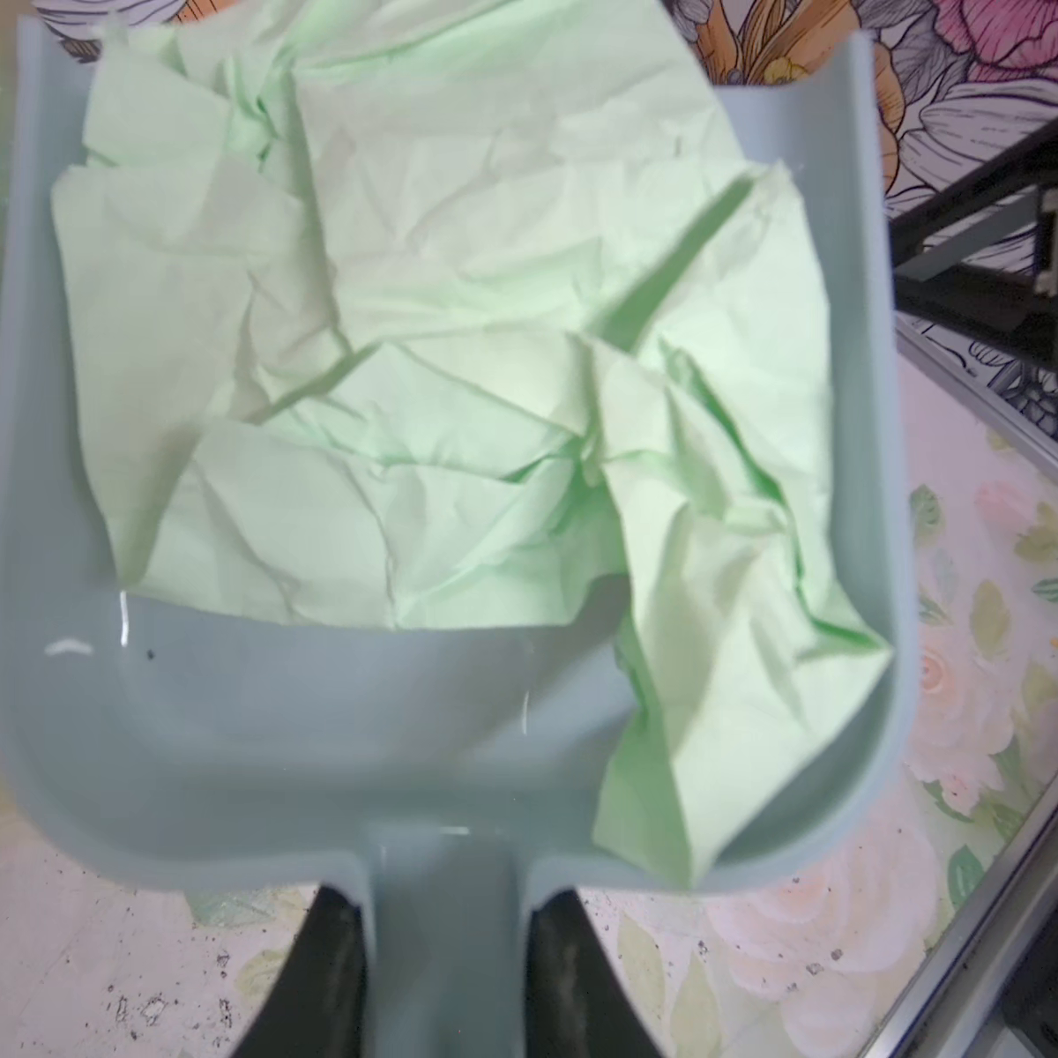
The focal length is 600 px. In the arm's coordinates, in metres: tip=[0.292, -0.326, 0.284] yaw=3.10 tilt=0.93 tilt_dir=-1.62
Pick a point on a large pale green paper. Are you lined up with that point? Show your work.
Large pale green paper: at (446, 295)
Going straight down, the gripper lands at: (442, 854)
Gap right in the picture ~ -0.001 m
Gap up in the picture ~ 0.064 m
Picture right, in the arm's axes = (cos(yaw), sin(yaw)) = (cos(3.10), sin(3.10)) = (-0.999, 0.042)
Picture up, in the arm's axes = (-sin(yaw), cos(yaw)) = (-0.042, -0.999)
Move = gap right * picture right + gap up * picture up = -0.001 * (-0.999, 0.042) + 0.064 * (-0.042, -0.999) = (-0.002, -0.064) m
New position = tip + move = (0.292, -0.326) + (-0.002, -0.064) = (0.290, -0.390) m
Length of the move = sqrt((-0.002)**2 + (-0.064)**2) = 0.064 m
Lined up (within 0.02 m)? 0.064 >= 0.02, so no
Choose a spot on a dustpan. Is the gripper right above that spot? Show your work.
Dustpan: at (353, 711)
Going straight down, the gripper lands at: (442, 854)
Gap right in the picture ~ -0.014 m
Gap up in the picture ~ 0.019 m
Picture right, in the arm's axes = (cos(yaw), sin(yaw)) = (cos(3.10), sin(3.10)) = (-0.999, 0.042)
Picture up, in the arm's axes = (-sin(yaw), cos(yaw)) = (-0.042, -0.999)
Move = gap right * picture right + gap up * picture up = -0.014 * (-0.999, 0.042) + 0.019 * (-0.042, -0.999) = (0.013, -0.020) m
New position = tip + move = (0.292, -0.326) + (0.013, -0.020) = (0.305, -0.346) m
Length of the move = sqrt(0.013**2 + (-0.020)**2) = 0.024 m
Lined up (within 0.02 m)? 0.024 >= 0.02, so no
